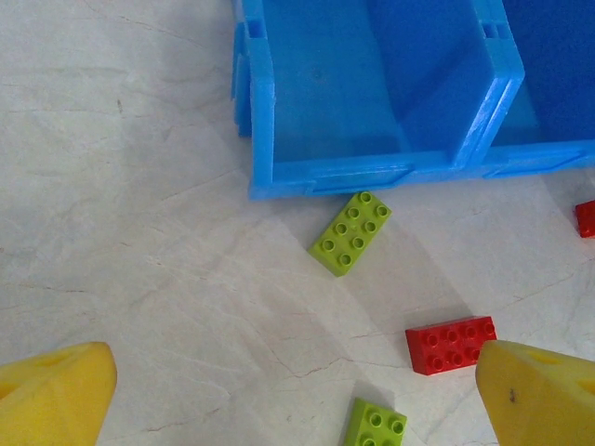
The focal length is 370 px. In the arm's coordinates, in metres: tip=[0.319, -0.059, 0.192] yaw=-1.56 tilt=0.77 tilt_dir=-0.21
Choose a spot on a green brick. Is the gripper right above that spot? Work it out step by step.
Green brick: at (350, 233)
Spot straight below the gripper: (243, 344)
Offset right in the image ~ 0.075 m
Offset up in the image ~ 0.077 m
Image right, in the arm's axes = (cos(yaw), sin(yaw)) = (cos(-1.56), sin(-1.56)) = (0.011, -1.000)
Image up, in the arm's axes = (-sin(yaw), cos(yaw)) = (1.000, 0.011)
Move = offset right * image right + offset up * image up = 0.075 * (0.011, -1.000) + 0.077 * (1.000, 0.011) = (0.078, -0.074) m
Goal = tip + move = (0.319, -0.059) + (0.078, -0.074) = (0.397, -0.133) m
Distance to move = sqrt(0.078**2 + (-0.074)**2) = 0.108 m
Lined up (within 0.02 m)? 0.108 >= 0.02, so no
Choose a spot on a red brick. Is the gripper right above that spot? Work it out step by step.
Red brick: at (450, 344)
Spot straight below the gripper: (243, 344)
Offset right in the image ~ 0.148 m
Offset up in the image ~ -0.003 m
Image right, in the arm's axes = (cos(yaw), sin(yaw)) = (cos(-1.56), sin(-1.56)) = (0.011, -1.000)
Image up, in the arm's axes = (-sin(yaw), cos(yaw)) = (1.000, 0.011)
Move = offset right * image right + offset up * image up = 0.148 * (0.011, -1.000) + (-0.003) * (1.000, 0.011) = (-0.001, -0.148) m
Goal = tip + move = (0.319, -0.059) + (-0.001, -0.148) = (0.318, -0.207) m
Distance to move = sqrt((-0.001)**2 + (-0.148)**2) = 0.148 m
Lined up (within 0.02 m)? 0.148 >= 0.02, so no
